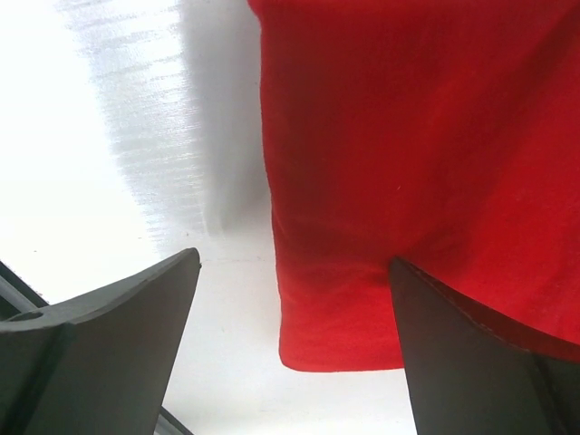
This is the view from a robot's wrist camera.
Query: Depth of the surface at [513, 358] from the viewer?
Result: 6.8cm
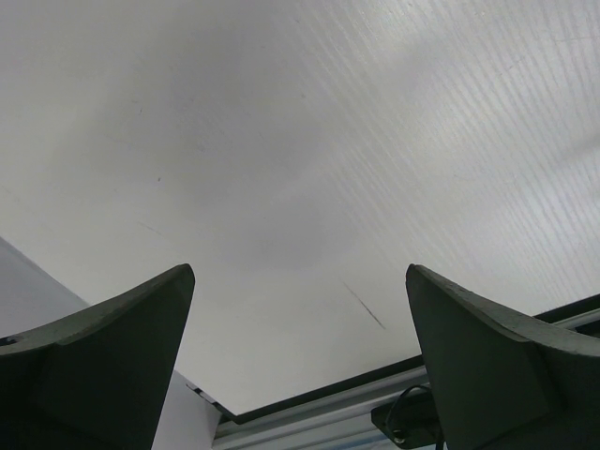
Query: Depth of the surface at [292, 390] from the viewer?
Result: 36.3cm
